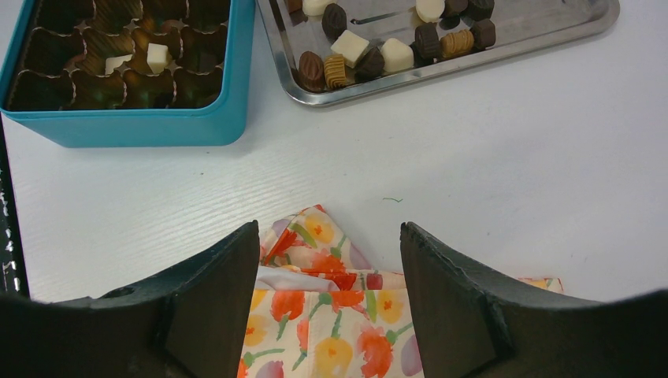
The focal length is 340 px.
depth check: the orange floral cloth at (331, 314) beyond the teal box at (134, 130)? Yes or no? -> No
depth check: the surface at (183, 255) beyond the surface at (417, 318)? Yes or no? -> Yes
depth check: the surface at (249, 278) beyond the surface at (544, 204)? Yes or no? -> No
depth check: the surface at (230, 198) beyond the surface at (484, 311)? Yes or no? -> Yes
How distant is the orange floral cloth at (331, 314) from the teal box at (134, 130)? Reply in plain English. -> Approximately 21.7 cm.
